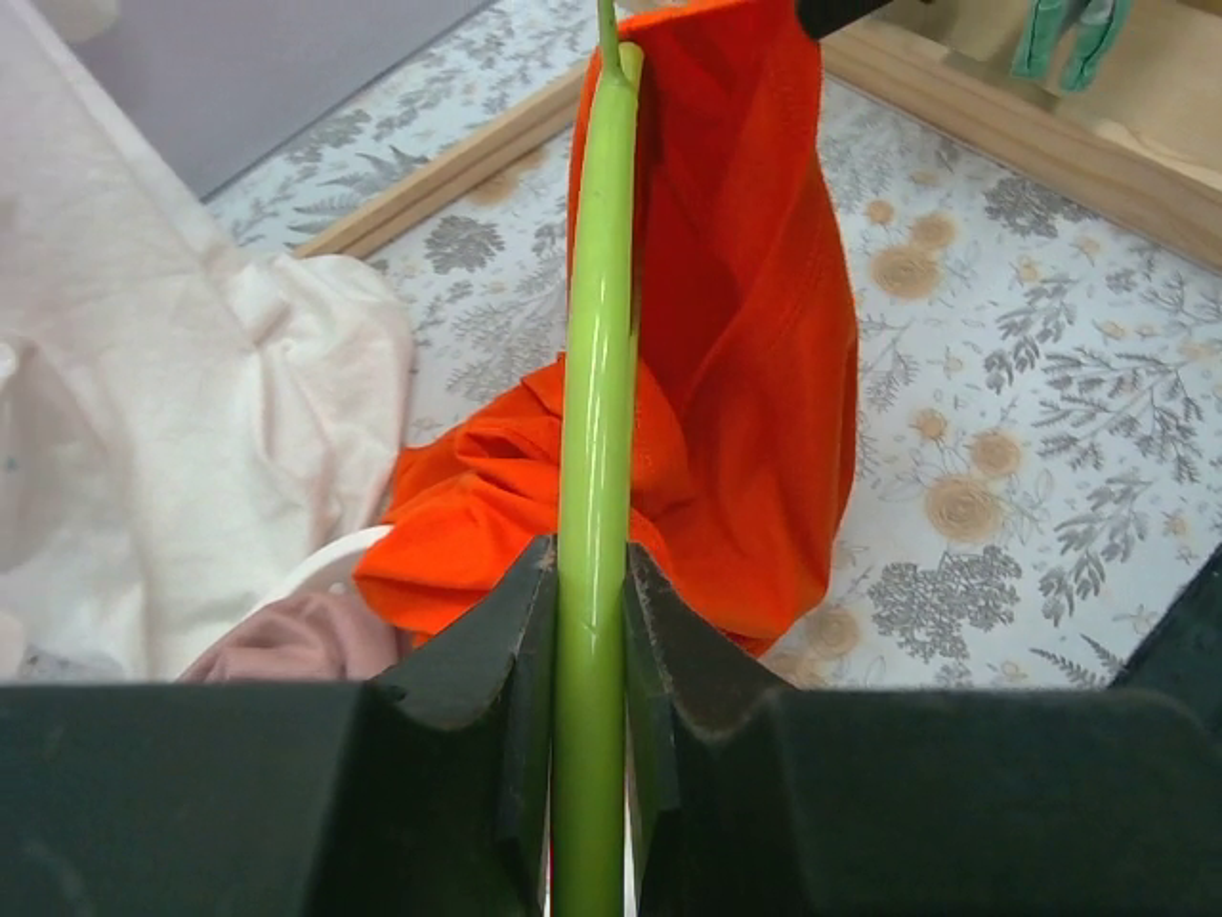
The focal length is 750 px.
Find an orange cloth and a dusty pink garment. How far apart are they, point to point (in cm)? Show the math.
Orange cloth: at (707, 511), depth ≈ 34.9 cm
Dusty pink garment: at (316, 635), depth ≈ 34.5 cm
Gap in the image plane ≈ 19.0 cm
Depth gap = 34.9 - 34.5 = 0.4 cm
Straight-line distance = √(gap in the image plane² + depth gap²) = √(19.0² + 0.4²) = 19.0 cm
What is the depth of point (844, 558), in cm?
42.1
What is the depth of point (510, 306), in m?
0.53
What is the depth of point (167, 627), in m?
0.41
